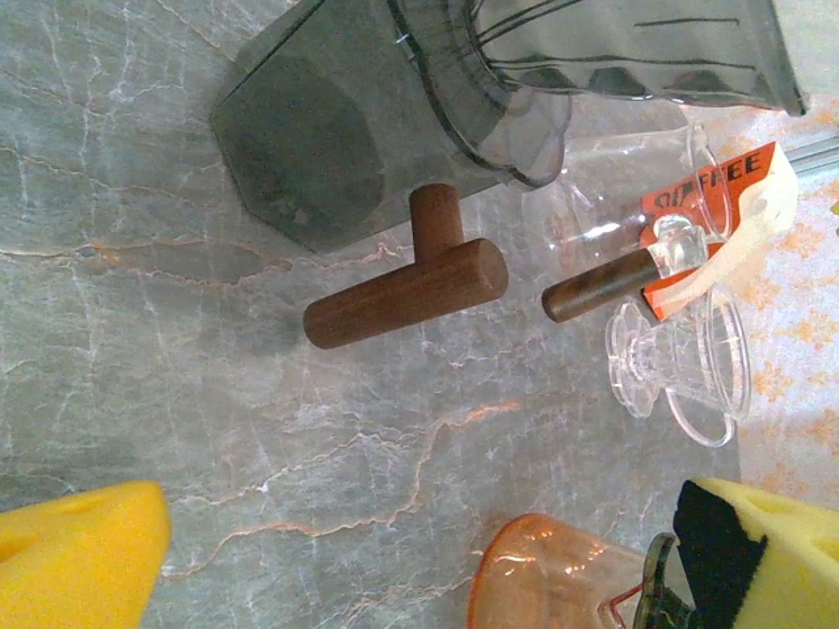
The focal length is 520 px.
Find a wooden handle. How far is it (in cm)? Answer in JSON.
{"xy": [633, 271], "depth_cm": 28.2}
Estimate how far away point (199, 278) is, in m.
0.185
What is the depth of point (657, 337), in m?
0.405
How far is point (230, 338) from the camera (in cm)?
19.0
